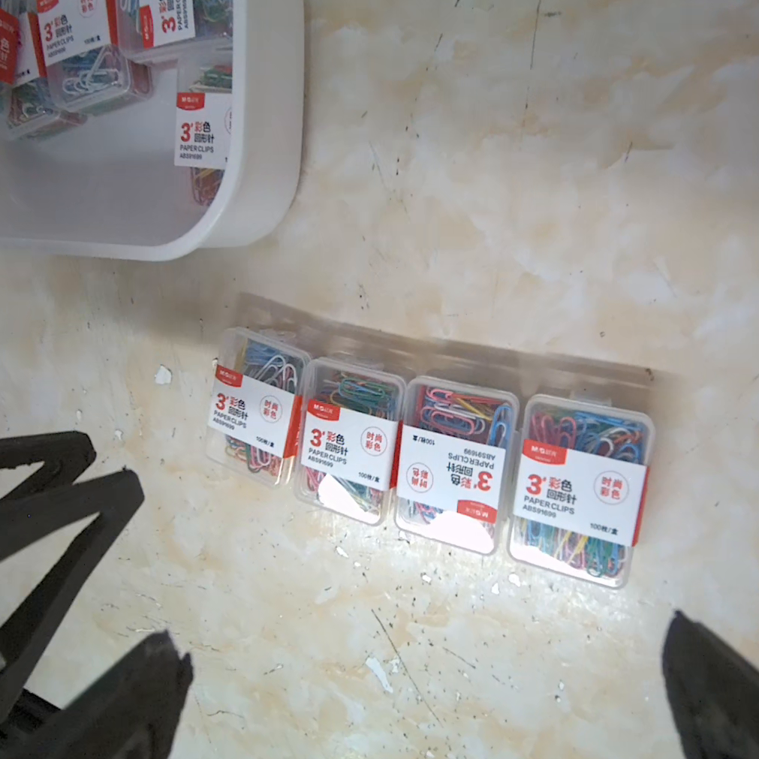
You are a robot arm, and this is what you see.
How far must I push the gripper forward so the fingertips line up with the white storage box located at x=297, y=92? Looks like 0.208m.
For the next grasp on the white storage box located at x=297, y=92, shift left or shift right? It's left for the white storage box located at x=297, y=92.
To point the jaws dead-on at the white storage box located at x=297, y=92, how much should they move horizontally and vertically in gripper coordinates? To line the gripper up with the white storage box located at x=297, y=92 in its own frame, it should move 0.062m to the left and 0.091m up.
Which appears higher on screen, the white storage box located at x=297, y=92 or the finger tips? The white storage box located at x=297, y=92 is higher in the picture.
